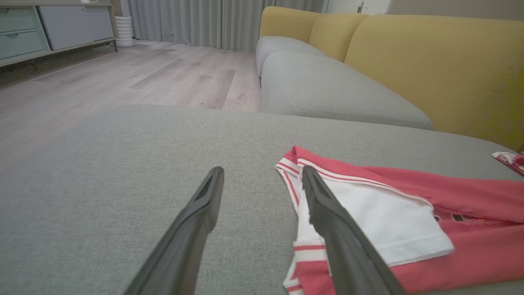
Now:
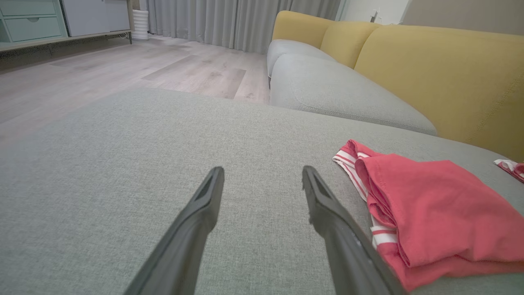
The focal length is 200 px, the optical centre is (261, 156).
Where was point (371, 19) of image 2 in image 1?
[358, 10]
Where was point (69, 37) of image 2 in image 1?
[52, 50]
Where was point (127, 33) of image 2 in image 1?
[112, 41]
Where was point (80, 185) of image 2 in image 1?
[65, 231]
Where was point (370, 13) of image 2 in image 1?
[357, 3]
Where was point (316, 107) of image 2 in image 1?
[309, 108]
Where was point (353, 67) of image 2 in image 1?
[343, 60]
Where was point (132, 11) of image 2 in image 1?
[115, 18]
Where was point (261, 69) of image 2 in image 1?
[251, 68]
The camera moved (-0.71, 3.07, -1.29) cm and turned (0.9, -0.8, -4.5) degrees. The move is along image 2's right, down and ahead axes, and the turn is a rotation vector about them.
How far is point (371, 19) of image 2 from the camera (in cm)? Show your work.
Same point in image 1: (358, 10)
Lens distortion: small
Corrected for the turn = (358, 10) rotated by (-0.9, 0.8, 4.5) degrees = (371, 22)
Shift in y = 22 - 19 = 3 px, too small to triangulate
Depth ≈ 195.9 cm
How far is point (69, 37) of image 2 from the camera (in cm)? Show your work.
Same point in image 1: (52, 50)
Lens distortion: too large to triangulate
Depth ≈ 156.8 cm
